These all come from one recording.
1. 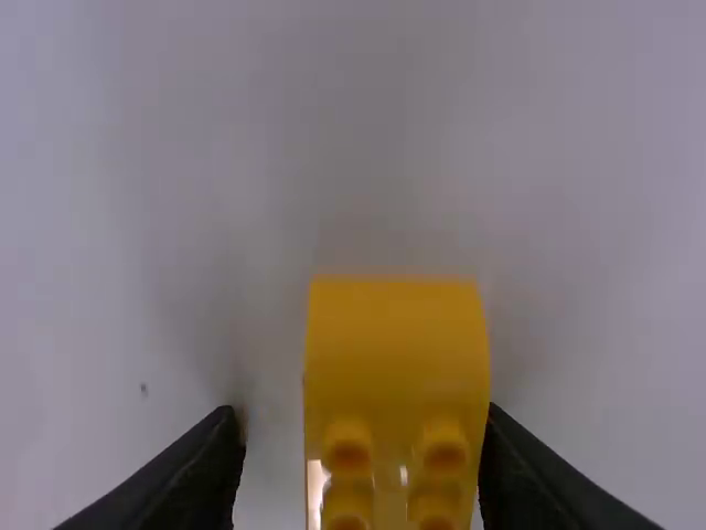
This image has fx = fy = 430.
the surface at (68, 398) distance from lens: 9.4 cm
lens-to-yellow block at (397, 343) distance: 7.3 cm
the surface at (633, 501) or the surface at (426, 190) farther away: the surface at (633, 501)
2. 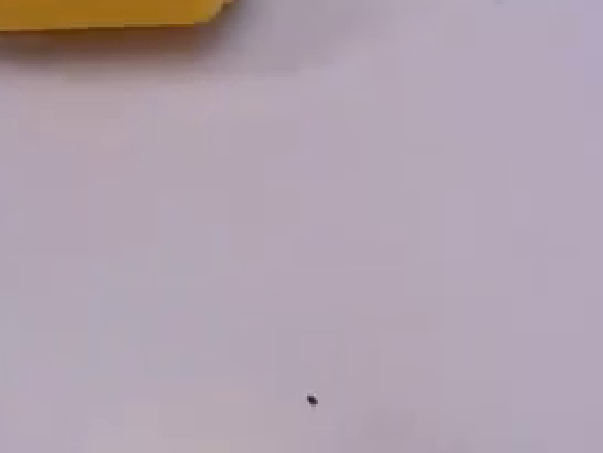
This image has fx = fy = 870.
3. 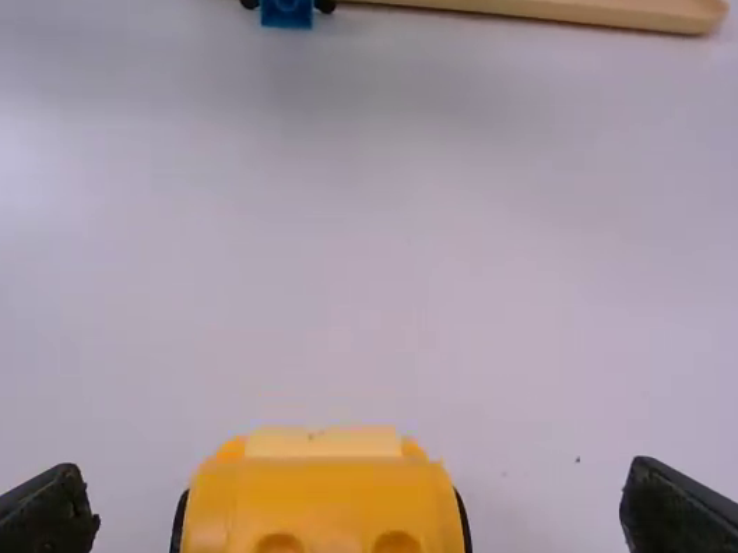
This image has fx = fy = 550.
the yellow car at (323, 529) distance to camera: 8.6 cm
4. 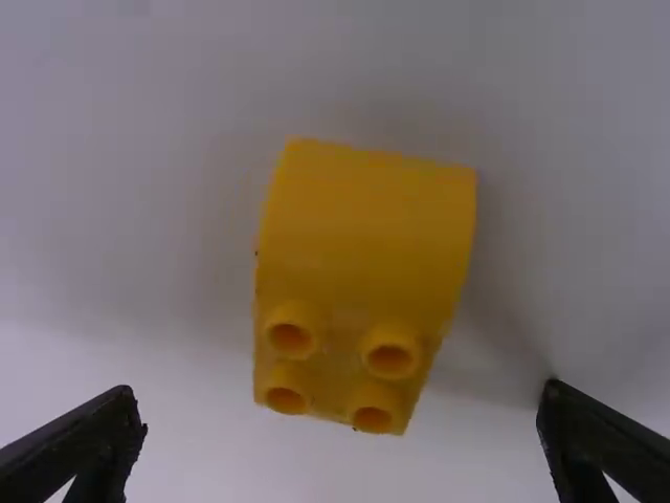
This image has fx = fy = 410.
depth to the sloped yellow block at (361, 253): 6.0 cm
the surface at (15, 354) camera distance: 12.1 cm
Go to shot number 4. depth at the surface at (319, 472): 13.1 cm
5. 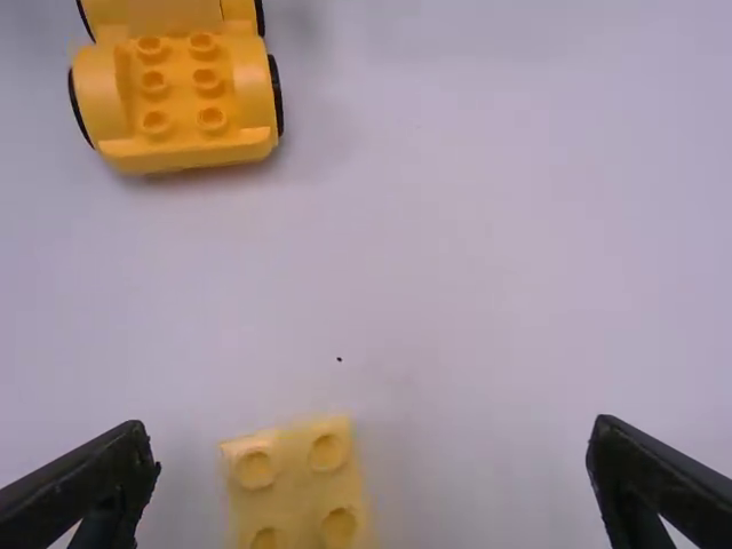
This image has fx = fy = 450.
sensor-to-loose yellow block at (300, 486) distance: 10.5 cm
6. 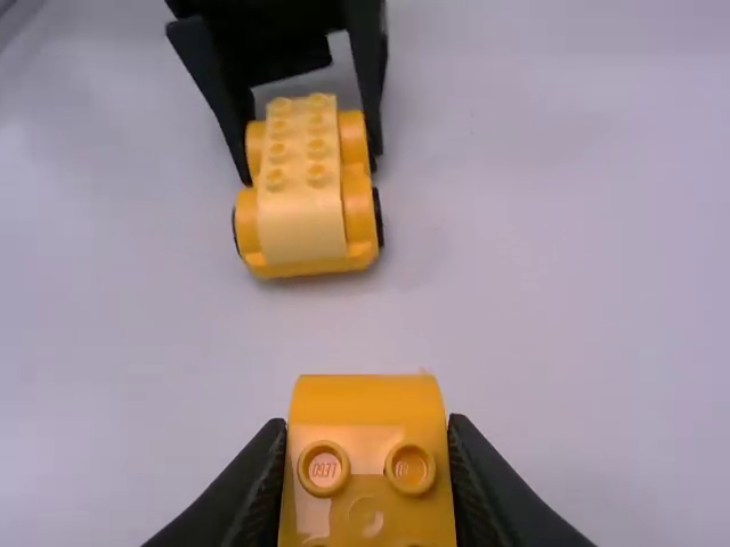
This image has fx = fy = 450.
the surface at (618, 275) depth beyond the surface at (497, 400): 2.7 cm
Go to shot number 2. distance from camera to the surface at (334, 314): 14.0 cm
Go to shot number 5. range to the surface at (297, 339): 13.9 cm
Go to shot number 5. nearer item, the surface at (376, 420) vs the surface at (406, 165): the surface at (376, 420)
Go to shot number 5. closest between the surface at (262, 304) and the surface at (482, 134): the surface at (262, 304)
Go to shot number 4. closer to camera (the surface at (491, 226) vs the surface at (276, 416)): the surface at (491, 226)
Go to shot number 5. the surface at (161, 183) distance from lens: 15.2 cm
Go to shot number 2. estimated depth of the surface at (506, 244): 15.1 cm
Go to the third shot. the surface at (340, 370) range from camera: 17.0 cm
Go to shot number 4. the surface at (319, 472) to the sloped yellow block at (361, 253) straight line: 10.0 cm
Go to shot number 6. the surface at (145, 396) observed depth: 17.1 cm
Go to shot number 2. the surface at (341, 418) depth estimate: 13.1 cm
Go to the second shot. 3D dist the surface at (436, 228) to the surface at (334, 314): 2.5 cm
